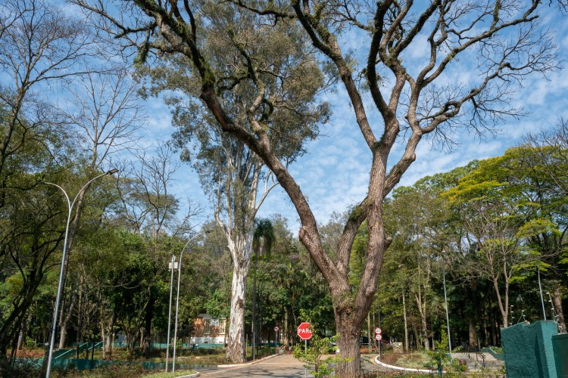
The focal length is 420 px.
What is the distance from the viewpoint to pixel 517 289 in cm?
4016

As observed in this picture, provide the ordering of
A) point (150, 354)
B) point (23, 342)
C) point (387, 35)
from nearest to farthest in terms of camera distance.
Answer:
point (387, 35) → point (150, 354) → point (23, 342)

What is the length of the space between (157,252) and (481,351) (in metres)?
23.1

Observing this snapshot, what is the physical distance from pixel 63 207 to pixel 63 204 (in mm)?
159

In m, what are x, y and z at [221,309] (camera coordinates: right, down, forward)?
(-6.49, 12.55, 43.91)

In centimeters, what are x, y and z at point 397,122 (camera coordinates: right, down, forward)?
(240, -140, 896)

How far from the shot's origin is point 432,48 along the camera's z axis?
995cm

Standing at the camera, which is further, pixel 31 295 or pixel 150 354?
pixel 150 354

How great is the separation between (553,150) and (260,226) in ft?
77.9

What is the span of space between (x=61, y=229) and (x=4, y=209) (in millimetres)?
2517

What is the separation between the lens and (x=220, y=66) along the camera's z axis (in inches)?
978

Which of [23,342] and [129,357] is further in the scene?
[23,342]

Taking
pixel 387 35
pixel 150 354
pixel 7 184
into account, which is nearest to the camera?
pixel 387 35

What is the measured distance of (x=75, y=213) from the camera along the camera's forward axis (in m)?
19.3

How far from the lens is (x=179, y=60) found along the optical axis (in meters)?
24.5

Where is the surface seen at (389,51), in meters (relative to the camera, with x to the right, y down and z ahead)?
(2.40, -3.13, 9.59)

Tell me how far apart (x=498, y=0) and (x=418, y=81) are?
8.15 feet

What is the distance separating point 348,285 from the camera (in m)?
8.07

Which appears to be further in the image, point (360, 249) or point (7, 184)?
point (360, 249)

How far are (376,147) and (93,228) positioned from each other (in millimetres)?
17889

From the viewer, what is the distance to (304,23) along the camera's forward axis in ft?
28.8

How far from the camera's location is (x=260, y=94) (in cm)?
988

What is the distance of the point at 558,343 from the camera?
223 inches
